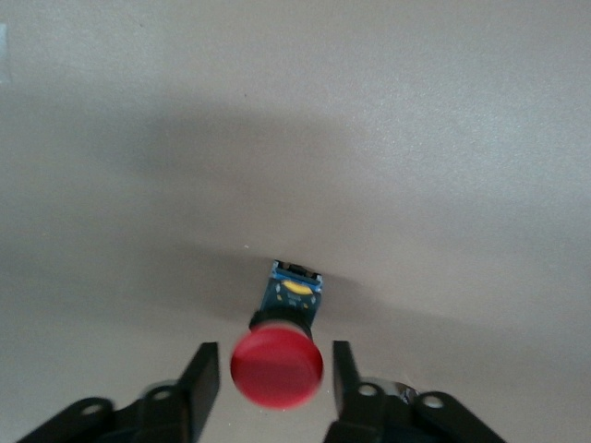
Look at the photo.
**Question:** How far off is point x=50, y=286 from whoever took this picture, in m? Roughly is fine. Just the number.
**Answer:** 0.22

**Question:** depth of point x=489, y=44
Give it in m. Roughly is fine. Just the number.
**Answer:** 0.18

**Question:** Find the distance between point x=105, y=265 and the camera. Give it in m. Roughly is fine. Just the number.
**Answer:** 0.22

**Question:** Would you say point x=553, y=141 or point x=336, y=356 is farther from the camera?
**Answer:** point x=553, y=141

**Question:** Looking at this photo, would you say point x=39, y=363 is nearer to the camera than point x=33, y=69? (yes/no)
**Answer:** No

